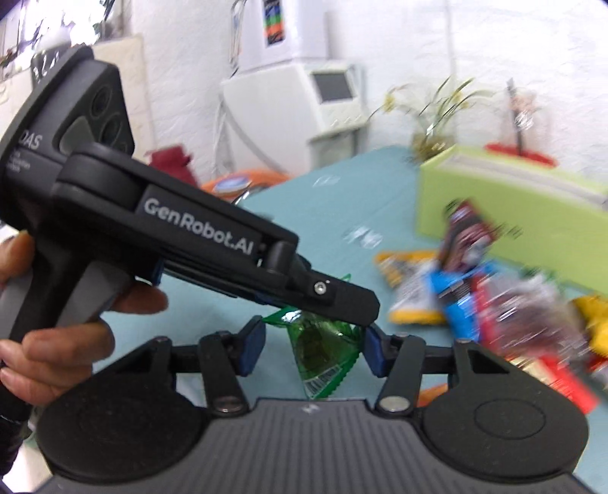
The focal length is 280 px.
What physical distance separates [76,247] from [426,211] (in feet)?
1.078

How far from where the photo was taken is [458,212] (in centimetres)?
24.4

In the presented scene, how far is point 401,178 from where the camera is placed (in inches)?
21.09

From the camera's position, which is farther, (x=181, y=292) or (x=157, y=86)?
(x=157, y=86)

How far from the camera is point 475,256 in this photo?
21.4 centimetres

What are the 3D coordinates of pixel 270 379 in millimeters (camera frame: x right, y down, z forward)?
(-31, 92, 189)

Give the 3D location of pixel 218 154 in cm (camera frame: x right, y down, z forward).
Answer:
(-38.2, -39.3, 104.3)

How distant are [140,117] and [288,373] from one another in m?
0.988

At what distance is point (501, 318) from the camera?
0.483 ft

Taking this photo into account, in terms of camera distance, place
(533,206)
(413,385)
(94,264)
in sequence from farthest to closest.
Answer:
(533,206), (94,264), (413,385)

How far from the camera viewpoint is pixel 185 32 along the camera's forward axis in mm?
728

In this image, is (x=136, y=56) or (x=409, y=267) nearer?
(x=409, y=267)

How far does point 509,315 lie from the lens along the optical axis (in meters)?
0.144

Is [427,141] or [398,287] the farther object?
[427,141]

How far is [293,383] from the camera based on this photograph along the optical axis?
7.26 inches

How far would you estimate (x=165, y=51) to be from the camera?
2.336ft

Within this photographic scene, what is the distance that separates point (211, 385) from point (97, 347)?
6.6 cm

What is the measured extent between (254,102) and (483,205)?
77.3 centimetres

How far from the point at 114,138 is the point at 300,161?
0.715m

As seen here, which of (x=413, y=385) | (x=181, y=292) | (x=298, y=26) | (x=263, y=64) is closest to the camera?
(x=413, y=385)

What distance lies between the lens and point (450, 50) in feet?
1.793

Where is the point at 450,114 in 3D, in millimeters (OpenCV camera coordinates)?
(326, -331, 563)

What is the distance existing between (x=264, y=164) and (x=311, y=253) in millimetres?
671
